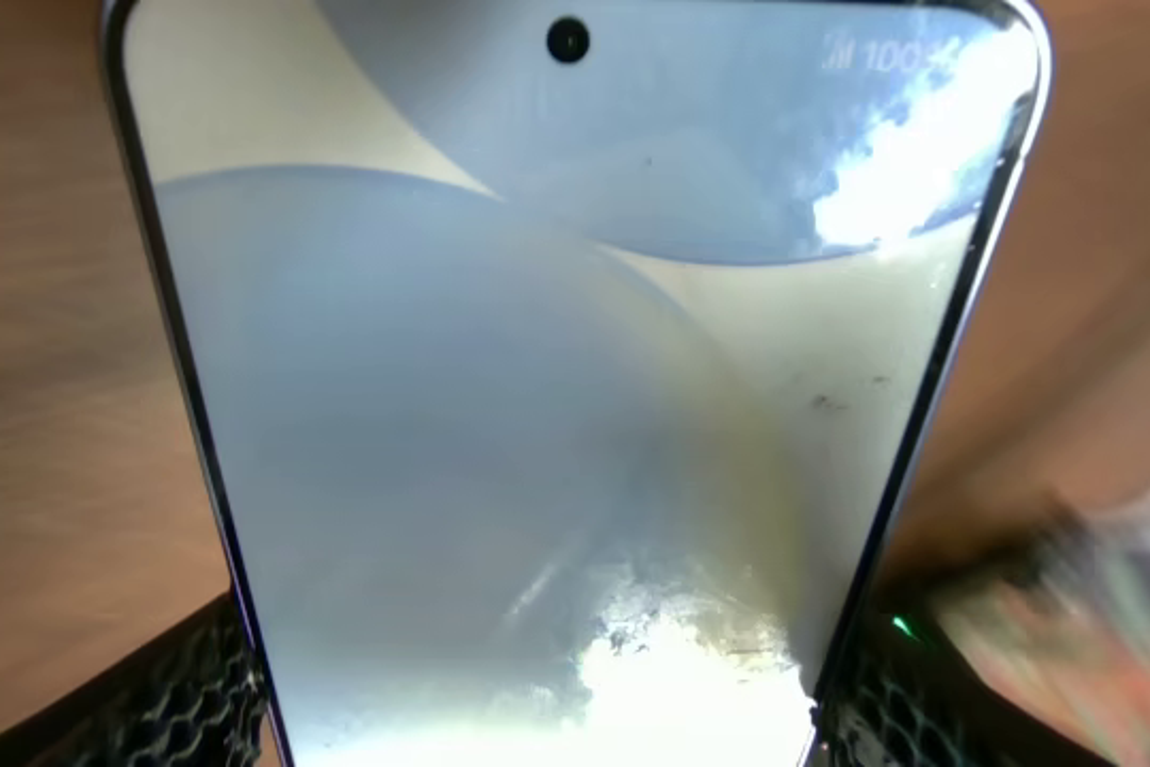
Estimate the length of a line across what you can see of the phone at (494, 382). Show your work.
True size ≈ 7.4 cm
Edge pixels: (184, 382), (940, 382)
Apparent size = 940 - 184 = 756 px
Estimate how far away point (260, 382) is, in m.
0.069
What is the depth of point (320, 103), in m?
0.056
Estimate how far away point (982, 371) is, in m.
0.289
